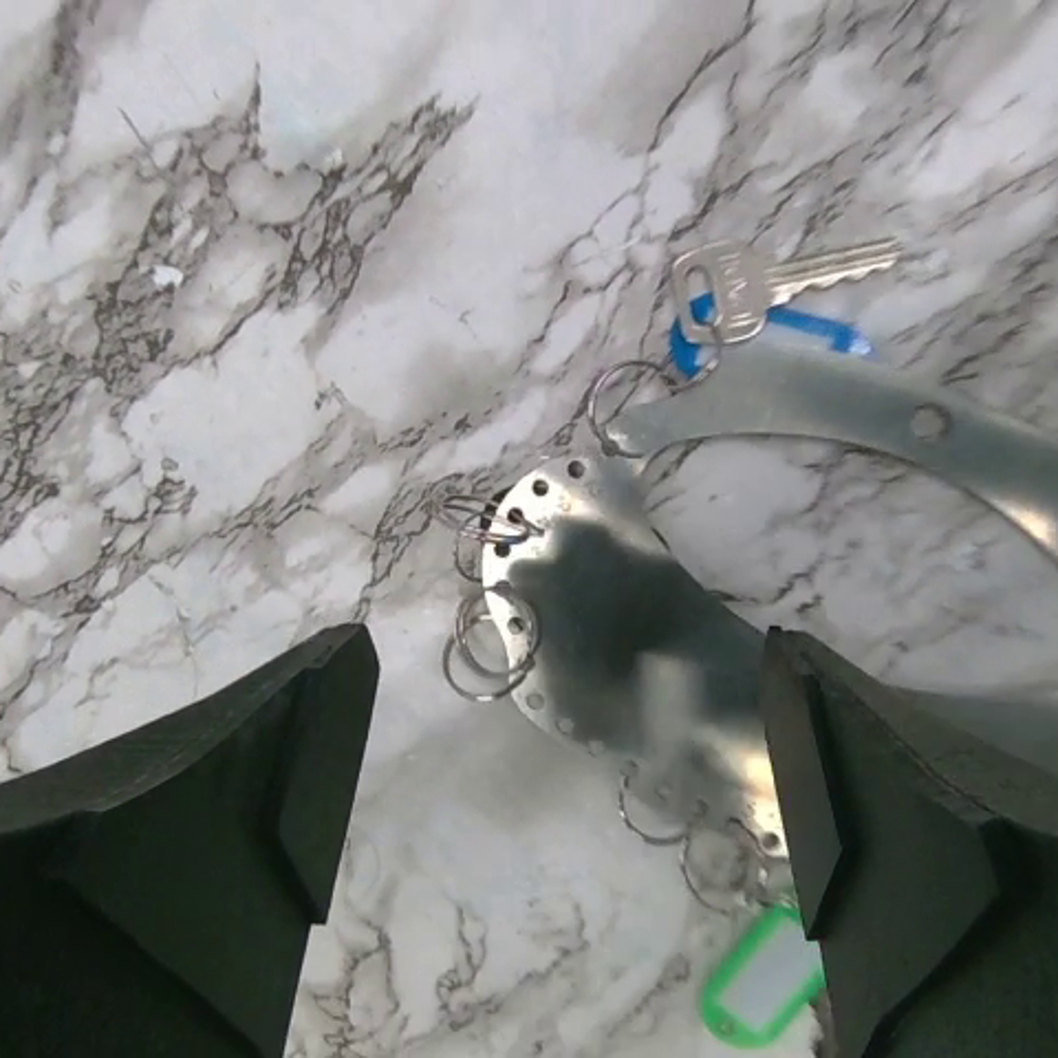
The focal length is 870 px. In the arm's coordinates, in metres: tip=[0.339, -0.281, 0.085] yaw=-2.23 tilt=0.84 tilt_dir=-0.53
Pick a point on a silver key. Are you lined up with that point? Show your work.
Silver key: at (787, 274)
Spot straight below the gripper: (617, 603)
Offset right in the picture ~ 0.042 m
Offset up in the picture ~ 0.079 m
Picture right, in the arm's axes = (cos(yaw), sin(yaw)) = (cos(-2.23), sin(-2.23)) = (-0.612, -0.790)
Picture up, in the arm's axes = (-sin(yaw), cos(yaw)) = (0.790, -0.612)
Move = offset right * picture right + offset up * picture up = 0.042 * (-0.612, -0.790) + 0.079 * (0.790, -0.612) = (0.037, -0.082) m
Target = tip + move = (0.339, -0.281) + (0.037, -0.082) = (0.376, -0.363) m
Length of the move = sqrt(0.037**2 + (-0.082)**2) = 0.090 m
Lined up (within 0.02 m)? 0.090 >= 0.02, so no
